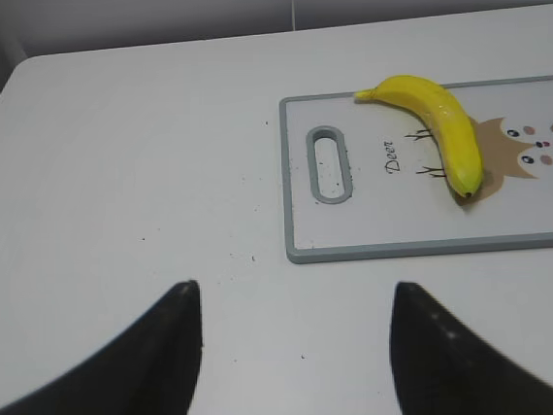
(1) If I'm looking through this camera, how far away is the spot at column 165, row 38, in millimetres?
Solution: roughly 694mm
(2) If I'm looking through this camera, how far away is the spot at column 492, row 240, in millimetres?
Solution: roughly 404mm
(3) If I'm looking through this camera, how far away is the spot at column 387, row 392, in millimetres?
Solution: roughly 339mm
